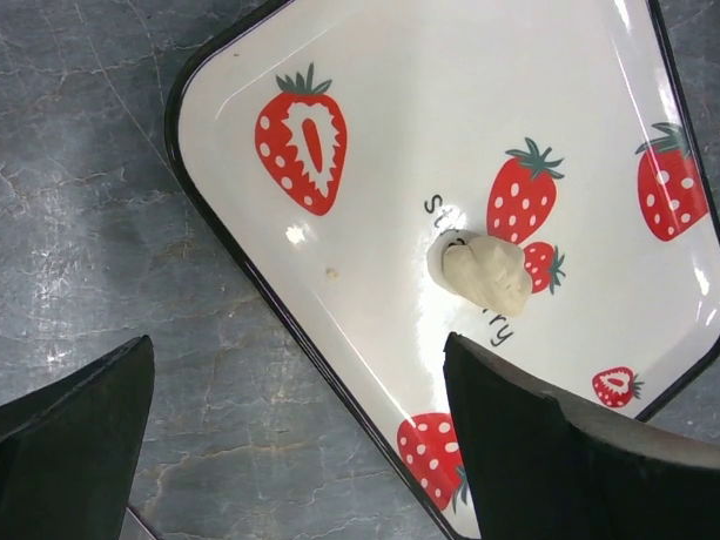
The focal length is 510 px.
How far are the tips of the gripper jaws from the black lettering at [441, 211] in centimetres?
Approximately 16.1 centimeters.
